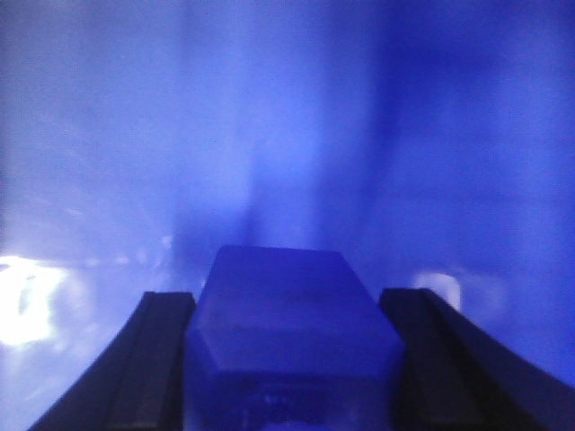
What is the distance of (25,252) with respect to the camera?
16.9cm

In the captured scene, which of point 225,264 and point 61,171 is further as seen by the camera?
point 61,171

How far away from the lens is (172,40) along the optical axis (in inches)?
7.00

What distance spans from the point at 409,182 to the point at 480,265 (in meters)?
0.051

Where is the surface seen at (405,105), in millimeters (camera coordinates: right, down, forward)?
(52, -43, 197)

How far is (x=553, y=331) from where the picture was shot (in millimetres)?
212

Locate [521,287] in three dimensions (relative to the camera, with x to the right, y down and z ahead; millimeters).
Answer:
(108, 40, 209)

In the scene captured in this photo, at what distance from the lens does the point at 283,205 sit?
0.188 meters

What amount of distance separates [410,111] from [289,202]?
6.7 centimetres

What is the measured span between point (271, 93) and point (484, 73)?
9.8 centimetres

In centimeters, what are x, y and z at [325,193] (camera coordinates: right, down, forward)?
(1.6, -0.3, 19.2)

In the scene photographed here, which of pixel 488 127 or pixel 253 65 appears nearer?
pixel 253 65

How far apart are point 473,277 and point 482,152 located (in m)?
0.058

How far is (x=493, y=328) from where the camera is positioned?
0.679 feet

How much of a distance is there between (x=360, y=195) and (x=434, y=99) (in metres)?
0.055

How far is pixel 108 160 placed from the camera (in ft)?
0.569

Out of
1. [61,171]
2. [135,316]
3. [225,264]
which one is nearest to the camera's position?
[135,316]

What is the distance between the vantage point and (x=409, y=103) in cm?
19.8

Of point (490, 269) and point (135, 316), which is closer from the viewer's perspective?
point (135, 316)

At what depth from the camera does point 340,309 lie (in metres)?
0.095

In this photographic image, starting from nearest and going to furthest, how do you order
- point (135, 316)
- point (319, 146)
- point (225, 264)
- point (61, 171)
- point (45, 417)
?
point (45, 417)
point (135, 316)
point (225, 264)
point (61, 171)
point (319, 146)

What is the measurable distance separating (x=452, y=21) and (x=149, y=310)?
17.9 centimetres

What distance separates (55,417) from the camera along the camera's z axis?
0.069m
